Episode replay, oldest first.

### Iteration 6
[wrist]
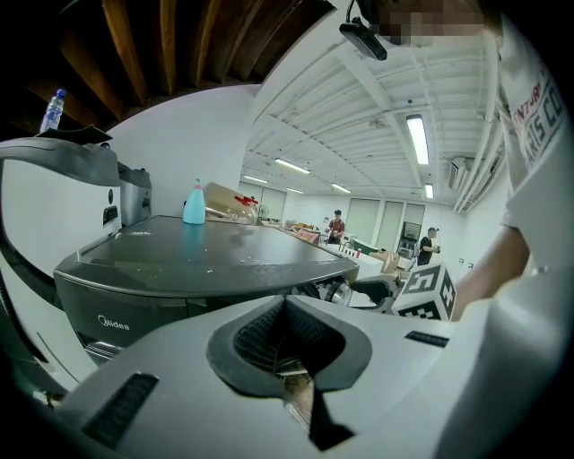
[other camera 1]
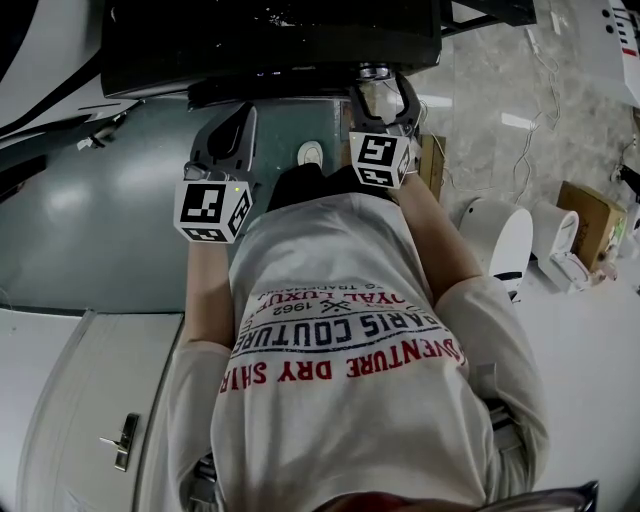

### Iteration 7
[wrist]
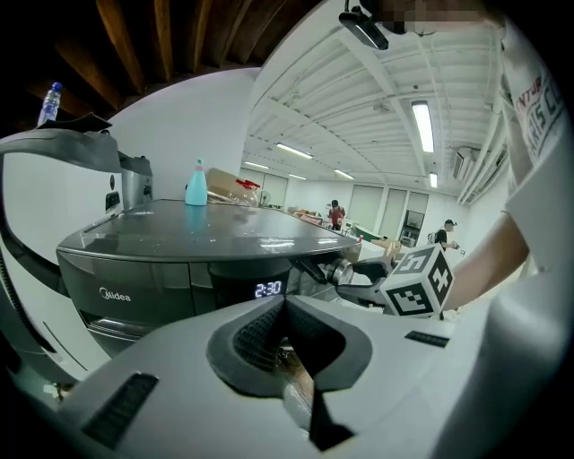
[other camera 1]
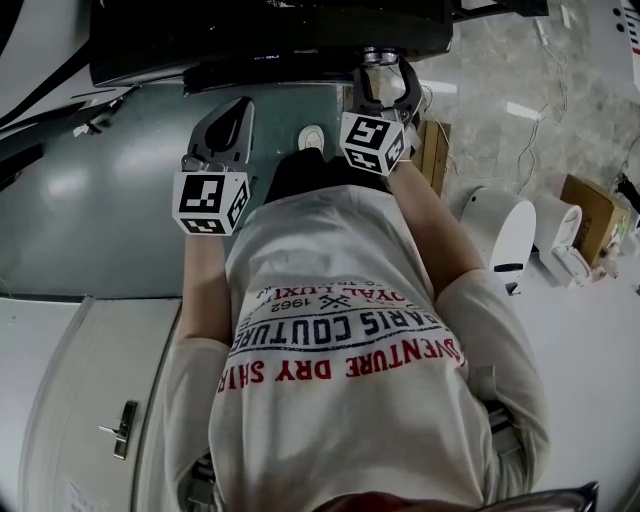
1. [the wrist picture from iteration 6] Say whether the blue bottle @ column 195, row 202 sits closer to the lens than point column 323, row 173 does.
yes
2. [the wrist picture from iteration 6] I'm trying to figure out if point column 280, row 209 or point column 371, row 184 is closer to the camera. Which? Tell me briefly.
Point column 371, row 184 is closer.
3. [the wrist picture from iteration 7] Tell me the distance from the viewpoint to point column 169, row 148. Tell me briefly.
Approximately 0.95 m.
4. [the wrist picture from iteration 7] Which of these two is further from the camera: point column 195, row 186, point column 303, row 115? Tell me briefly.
Point column 303, row 115 is further away.
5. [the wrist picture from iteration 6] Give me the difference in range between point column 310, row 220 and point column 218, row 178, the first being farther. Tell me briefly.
About 3.87 m further away.
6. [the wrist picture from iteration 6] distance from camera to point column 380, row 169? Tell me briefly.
Roughly 2.97 m.
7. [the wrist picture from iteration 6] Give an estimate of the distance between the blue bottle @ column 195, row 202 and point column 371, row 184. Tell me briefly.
About 5.17 m, straight-line.
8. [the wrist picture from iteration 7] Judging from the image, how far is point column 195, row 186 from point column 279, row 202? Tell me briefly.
roughly 5.46 m
